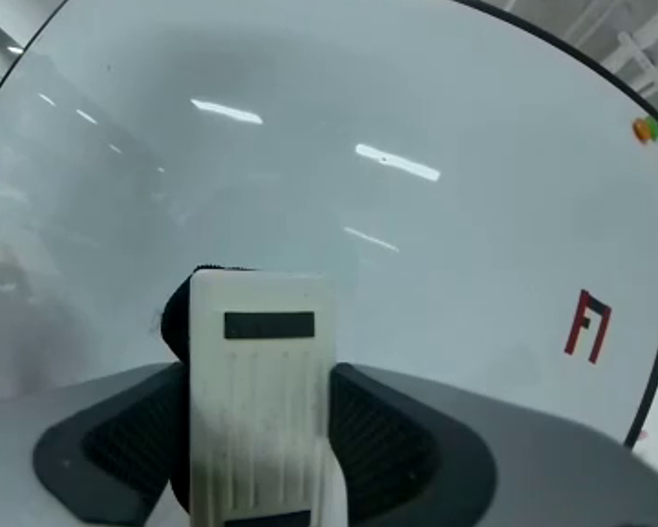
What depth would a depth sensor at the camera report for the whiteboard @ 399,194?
23.5 cm

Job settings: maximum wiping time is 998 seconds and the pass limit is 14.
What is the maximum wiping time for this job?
998 seconds

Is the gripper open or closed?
Closed around a white object

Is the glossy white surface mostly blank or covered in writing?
The glossy white surface is mostly blank.

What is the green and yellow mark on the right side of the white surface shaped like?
The mark on the right side is red and black rather than green and yellow, and it looks like an angular arch with two legs.

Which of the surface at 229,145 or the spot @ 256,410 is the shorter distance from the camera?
the spot @ 256,410

